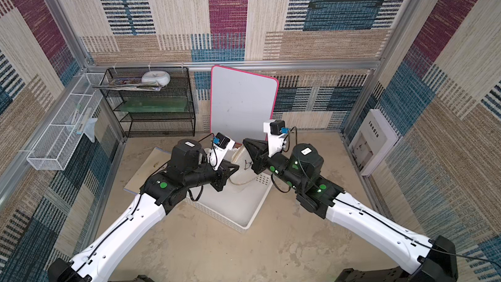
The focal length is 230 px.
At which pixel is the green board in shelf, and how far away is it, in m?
(130, 105), 1.005 m
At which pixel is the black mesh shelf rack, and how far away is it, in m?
(146, 104), 1.009 m
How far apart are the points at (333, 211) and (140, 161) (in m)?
0.896
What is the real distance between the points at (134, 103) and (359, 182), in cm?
104.4
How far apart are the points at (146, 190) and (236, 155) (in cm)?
28.2
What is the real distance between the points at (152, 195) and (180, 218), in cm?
47.0
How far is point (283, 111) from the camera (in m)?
1.180
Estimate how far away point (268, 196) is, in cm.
91.6
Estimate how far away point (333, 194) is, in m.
0.549
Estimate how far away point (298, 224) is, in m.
0.929
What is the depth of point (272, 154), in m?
0.608
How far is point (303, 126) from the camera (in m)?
1.251
